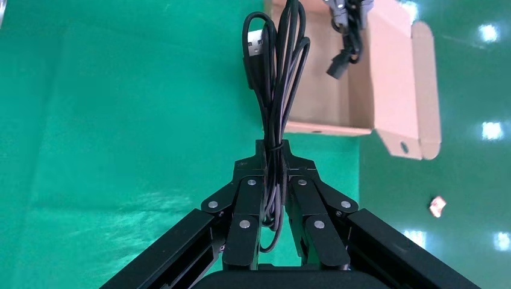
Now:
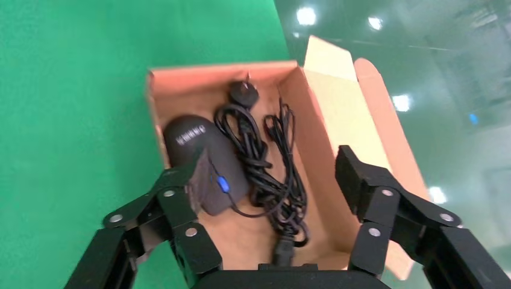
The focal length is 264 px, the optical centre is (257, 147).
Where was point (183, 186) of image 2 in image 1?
on the gripper
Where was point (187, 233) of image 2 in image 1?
on the gripper
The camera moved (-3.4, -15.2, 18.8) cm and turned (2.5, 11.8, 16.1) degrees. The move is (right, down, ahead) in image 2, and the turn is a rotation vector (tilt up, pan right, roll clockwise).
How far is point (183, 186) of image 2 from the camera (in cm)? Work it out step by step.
Match in image 1: it moves with the camera, so can't triangulate
Depth ≈ 11.3 cm
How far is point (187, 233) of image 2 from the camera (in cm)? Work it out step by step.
Match in image 1: it moves with the camera, so can't triangulate
Depth ≈ 8.7 cm
